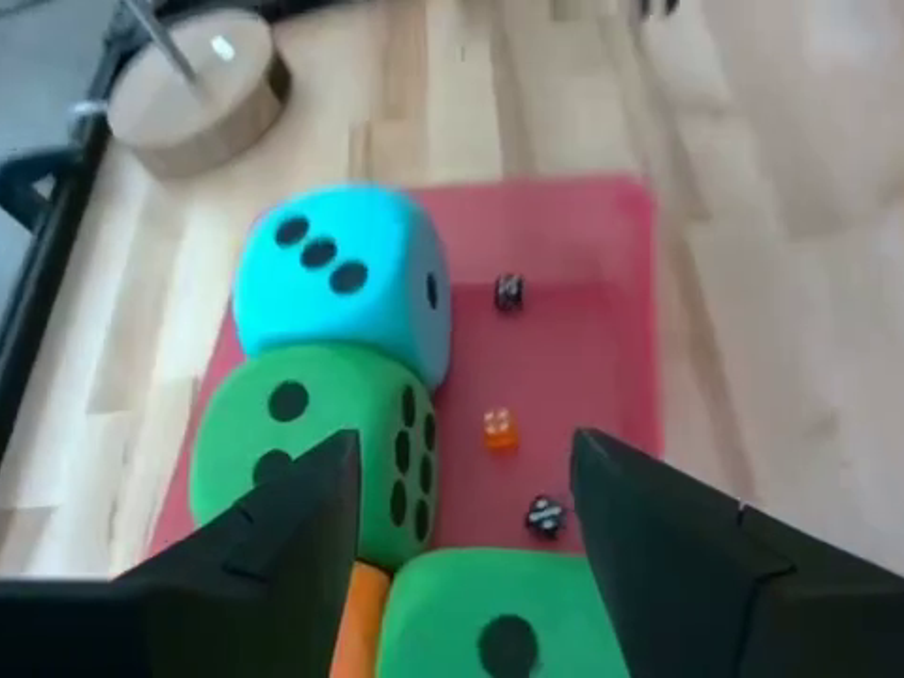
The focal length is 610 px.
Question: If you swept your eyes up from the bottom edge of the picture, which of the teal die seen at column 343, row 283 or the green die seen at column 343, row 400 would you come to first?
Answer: the green die

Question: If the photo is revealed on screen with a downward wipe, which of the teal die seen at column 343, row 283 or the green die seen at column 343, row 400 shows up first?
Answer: the teal die

